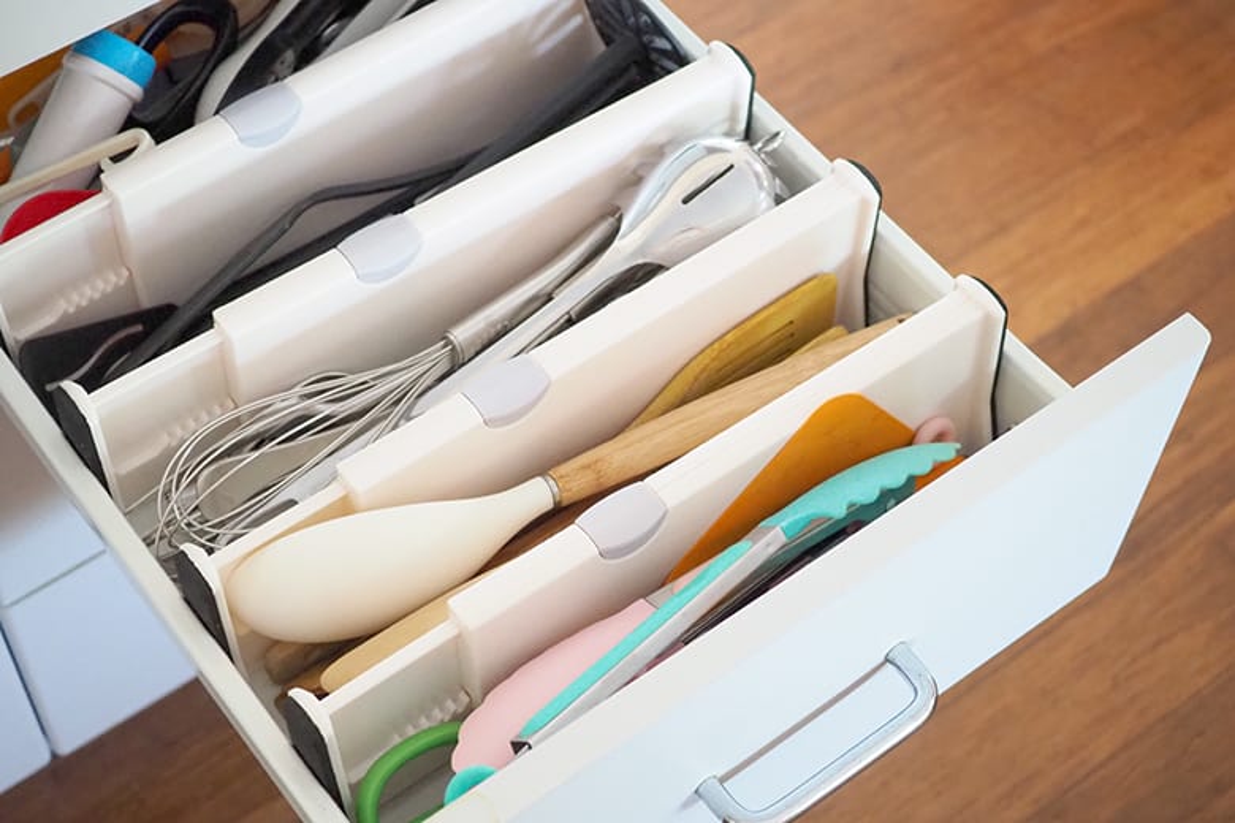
real length of the kitchen utensil seen at (467, 527) (cm):
29
estimated 3D distance, the kitchen utensil seen at (467, 527) to the wire whisk seen at (284, 429) (cm):
11
